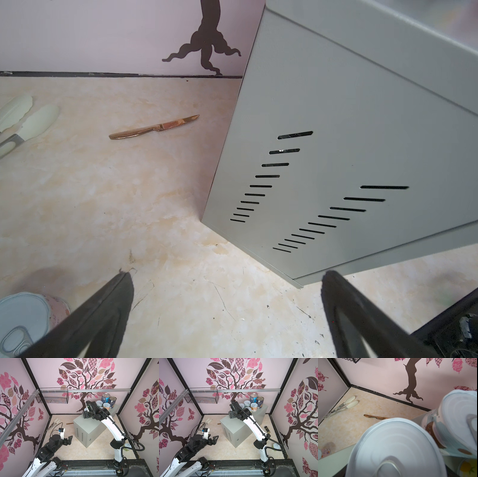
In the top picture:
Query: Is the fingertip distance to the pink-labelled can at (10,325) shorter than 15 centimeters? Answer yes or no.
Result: no
